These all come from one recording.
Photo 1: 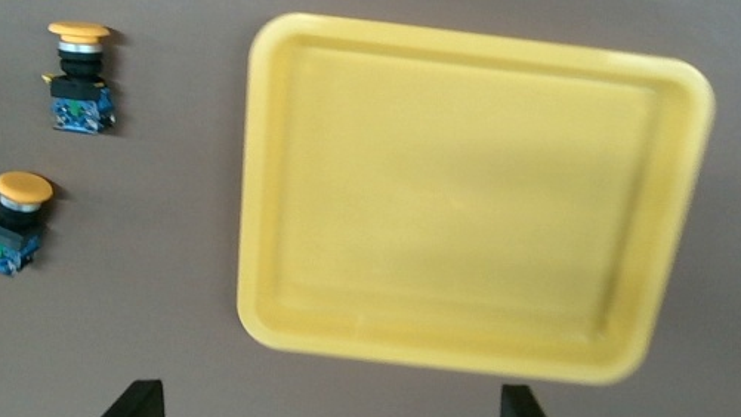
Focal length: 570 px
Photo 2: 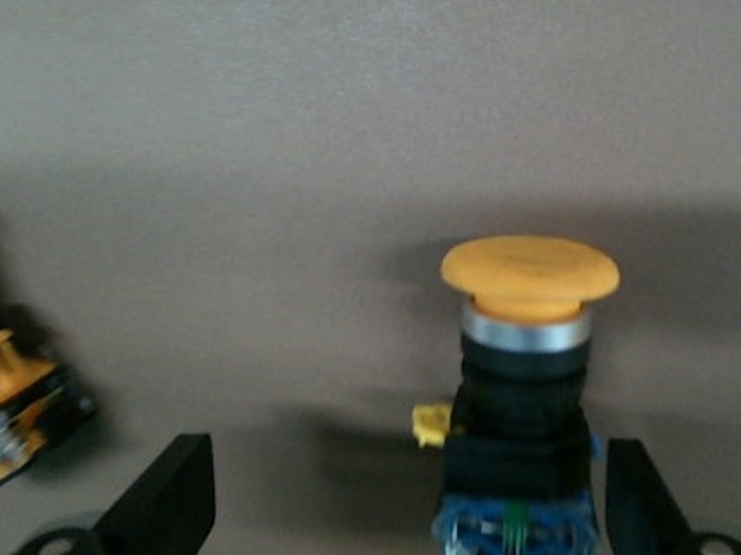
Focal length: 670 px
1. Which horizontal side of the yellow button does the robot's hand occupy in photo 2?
left
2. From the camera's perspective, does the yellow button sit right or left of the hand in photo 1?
left
